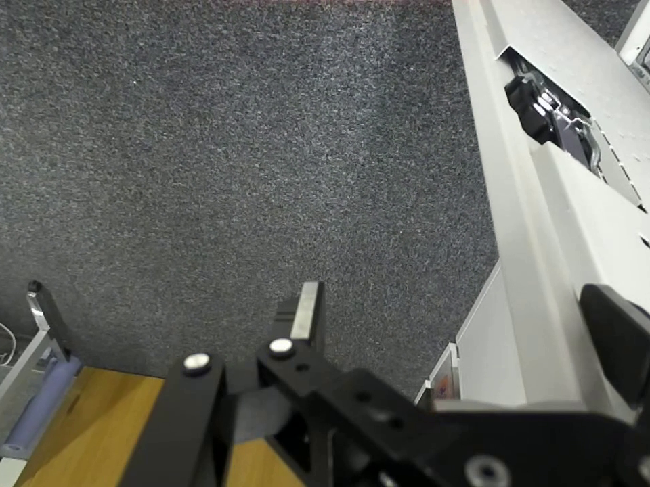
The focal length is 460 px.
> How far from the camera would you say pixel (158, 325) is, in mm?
Approximately 2423 millimetres.
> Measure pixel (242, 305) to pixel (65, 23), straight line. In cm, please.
Approximately 129.0 centimetres.
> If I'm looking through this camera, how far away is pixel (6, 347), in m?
Approximately 2.717 metres.
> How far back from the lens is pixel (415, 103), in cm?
Approximately 138.4 centimetres.
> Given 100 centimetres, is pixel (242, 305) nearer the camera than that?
No.
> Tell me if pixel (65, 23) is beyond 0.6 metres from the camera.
Yes.
